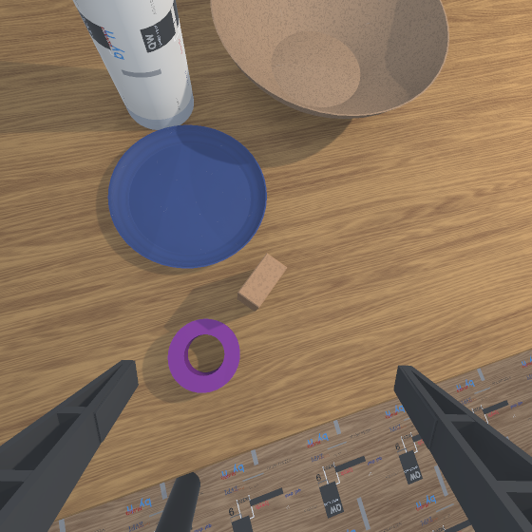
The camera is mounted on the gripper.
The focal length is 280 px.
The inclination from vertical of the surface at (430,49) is 39°.
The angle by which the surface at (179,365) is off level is 1°.
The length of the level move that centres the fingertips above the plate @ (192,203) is 15.2 centimeters.
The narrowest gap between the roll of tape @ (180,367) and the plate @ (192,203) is 4.5 centimeters.
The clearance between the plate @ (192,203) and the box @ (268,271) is 2.3 centimeters.
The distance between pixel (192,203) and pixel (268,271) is 11.1 centimeters.
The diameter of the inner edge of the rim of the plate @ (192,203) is 14.2 centimeters.
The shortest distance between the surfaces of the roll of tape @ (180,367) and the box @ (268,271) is 2.4 centimeters.
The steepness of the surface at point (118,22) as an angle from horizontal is 90°.
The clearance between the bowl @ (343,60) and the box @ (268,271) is 12.4 centimeters.
